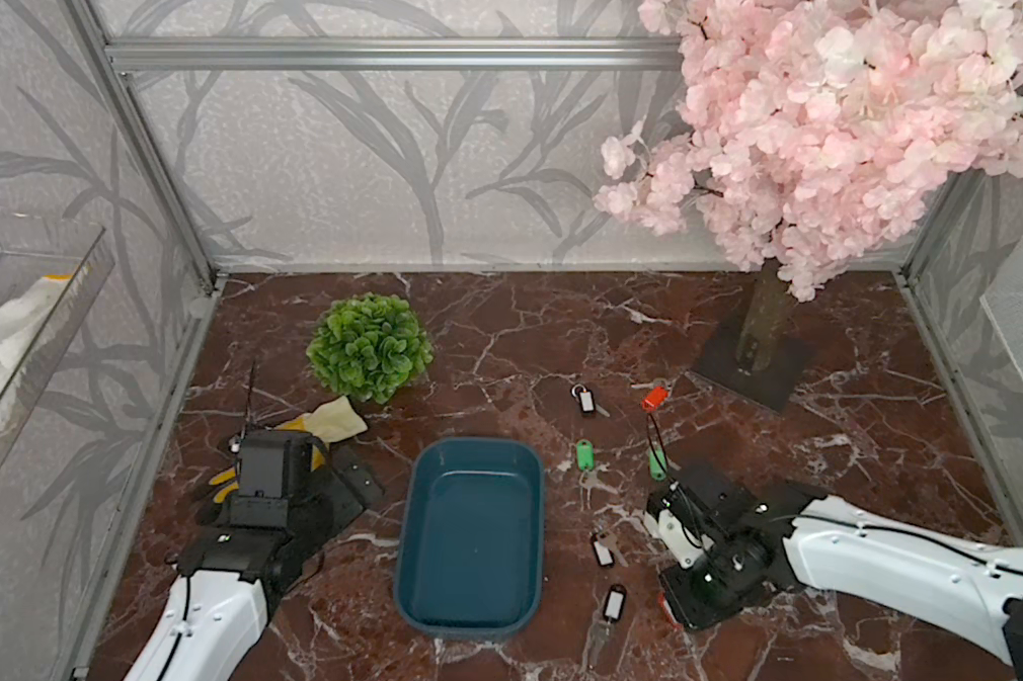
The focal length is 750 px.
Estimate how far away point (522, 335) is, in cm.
115.4
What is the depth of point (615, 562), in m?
0.92
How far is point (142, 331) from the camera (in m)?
1.10
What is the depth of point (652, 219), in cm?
79.1
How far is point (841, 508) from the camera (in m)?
0.60
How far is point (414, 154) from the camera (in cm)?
110.1
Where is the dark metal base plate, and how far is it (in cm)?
(776, 385), 108.4 cm
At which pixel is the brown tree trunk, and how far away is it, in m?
(755, 349), 1.054 m
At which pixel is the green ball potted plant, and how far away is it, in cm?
(372, 347), 95.8 cm
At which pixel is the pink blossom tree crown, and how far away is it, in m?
(809, 142), 0.670 m
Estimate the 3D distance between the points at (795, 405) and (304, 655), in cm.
72.3
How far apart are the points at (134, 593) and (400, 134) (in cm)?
69.2
